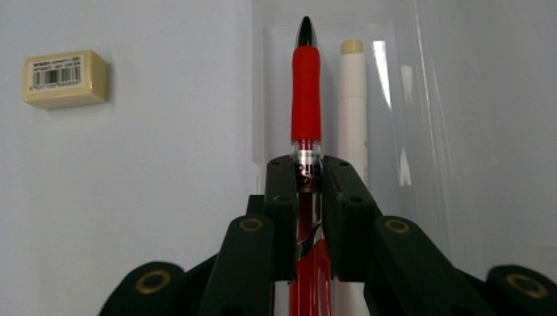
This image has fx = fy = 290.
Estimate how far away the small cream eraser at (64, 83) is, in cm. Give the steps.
True size: about 2.4 cm
Edge pixels: (61, 54), (67, 106)
Apparent size = sqrt((67 - 61)^2 + (106 - 54)^2) = 52 px
Distance from the camera = focal length * true size / apparent size = 290 * 2.4 / 52 = 13.4 cm
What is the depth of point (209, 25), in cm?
14.8
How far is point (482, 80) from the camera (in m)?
0.14
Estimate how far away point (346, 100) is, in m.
0.13
